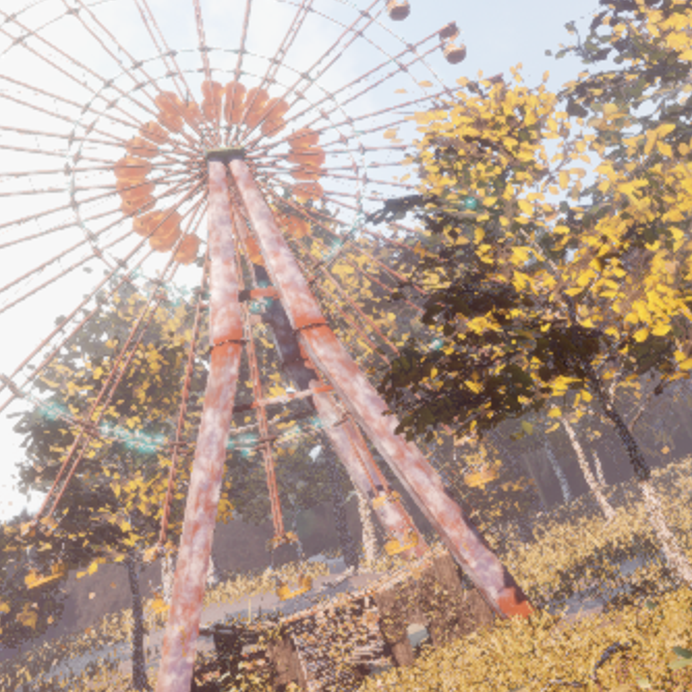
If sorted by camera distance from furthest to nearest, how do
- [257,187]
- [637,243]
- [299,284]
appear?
[257,187] > [299,284] > [637,243]

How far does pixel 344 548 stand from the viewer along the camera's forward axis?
6796 centimetres

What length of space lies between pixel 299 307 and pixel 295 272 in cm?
211

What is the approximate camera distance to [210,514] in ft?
96.2

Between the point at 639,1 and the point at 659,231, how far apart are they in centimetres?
1859

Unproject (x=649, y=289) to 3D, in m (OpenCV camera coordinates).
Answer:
(8.18, -1.66, 17.85)

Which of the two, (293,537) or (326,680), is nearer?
(326,680)

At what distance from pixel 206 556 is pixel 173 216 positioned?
1808cm

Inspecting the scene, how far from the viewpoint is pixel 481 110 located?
74.2ft

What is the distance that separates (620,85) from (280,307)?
22.9 m

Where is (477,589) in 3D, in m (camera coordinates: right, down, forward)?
(6.01, 10.68, 32.68)

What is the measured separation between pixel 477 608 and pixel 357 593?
545 centimetres

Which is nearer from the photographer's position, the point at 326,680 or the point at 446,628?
the point at 326,680

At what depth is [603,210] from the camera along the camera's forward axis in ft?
96.2

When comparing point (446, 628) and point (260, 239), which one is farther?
point (260, 239)

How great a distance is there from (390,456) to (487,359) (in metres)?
8.11

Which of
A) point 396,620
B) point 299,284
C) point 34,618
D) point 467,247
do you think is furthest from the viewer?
point 34,618

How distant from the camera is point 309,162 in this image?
39.6 meters

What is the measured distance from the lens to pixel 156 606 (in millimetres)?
31290

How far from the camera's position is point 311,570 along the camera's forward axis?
79.4 m

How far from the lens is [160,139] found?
40.1m

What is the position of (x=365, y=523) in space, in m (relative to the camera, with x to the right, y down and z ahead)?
(1.99, 17.09, 71.29)

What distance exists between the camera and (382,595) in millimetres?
31802
